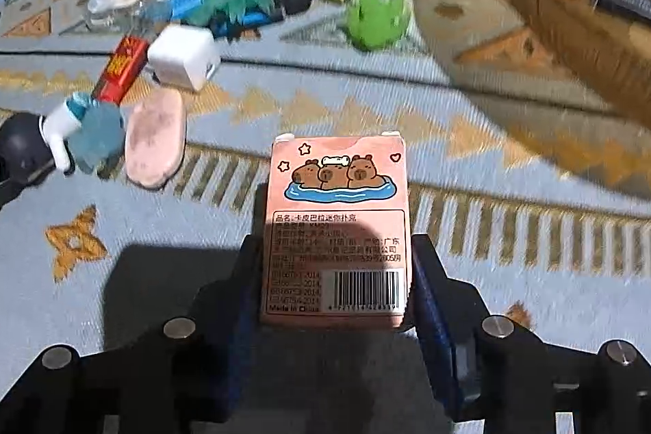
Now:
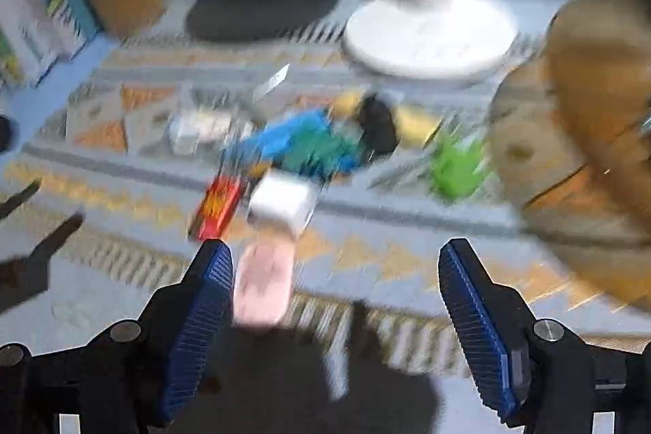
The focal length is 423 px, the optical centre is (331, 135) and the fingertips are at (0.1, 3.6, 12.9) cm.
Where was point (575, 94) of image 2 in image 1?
out of view
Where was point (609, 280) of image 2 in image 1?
[552, 143]
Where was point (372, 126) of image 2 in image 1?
out of view
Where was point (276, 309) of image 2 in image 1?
[164, 161]
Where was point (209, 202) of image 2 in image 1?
[112, 64]
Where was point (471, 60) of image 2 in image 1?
out of view
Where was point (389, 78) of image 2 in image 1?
out of view
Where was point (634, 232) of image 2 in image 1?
[580, 98]
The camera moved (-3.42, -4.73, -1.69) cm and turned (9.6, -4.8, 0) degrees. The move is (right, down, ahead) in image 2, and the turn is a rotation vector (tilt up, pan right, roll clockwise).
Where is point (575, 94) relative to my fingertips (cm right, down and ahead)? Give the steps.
Same point in image 1: out of view, so can't triangulate
Estimated depth ≈ 26.3 cm
Right of the camera ≈ 17.3 cm
Down from the camera ≈ -2.9 cm
Offset = (right, down, depth) − fingertips = (17.3, -2.9, 26.3) − (0.1, 3.6, 12.9) = (17.2, -6.5, 13.4) cm
Would the fingertips close on that exact spot? no
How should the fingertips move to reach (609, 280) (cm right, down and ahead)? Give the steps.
Same point in image 1: (552, 143)
Lens distortion: too large to triangulate
Estimated depth ≈ 19.0 cm
Right of the camera ≈ 15.7 cm
Down from the camera ≈ 8.2 cm
Offset = (right, down, depth) − fingertips = (15.7, 8.2, 19.0) − (0.1, 3.6, 12.9) = (15.6, 4.6, 6.1) cm
Would the fingertips close on that exact spot? no
